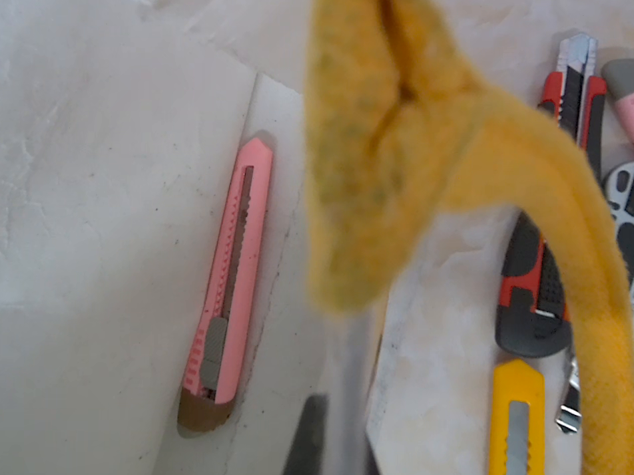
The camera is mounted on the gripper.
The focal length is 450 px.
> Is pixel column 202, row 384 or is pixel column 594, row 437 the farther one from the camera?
Pixel column 202, row 384.
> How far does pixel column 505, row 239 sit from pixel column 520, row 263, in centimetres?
2cm.
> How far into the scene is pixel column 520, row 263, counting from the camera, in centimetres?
23cm.
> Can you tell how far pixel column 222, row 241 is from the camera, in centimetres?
26cm.
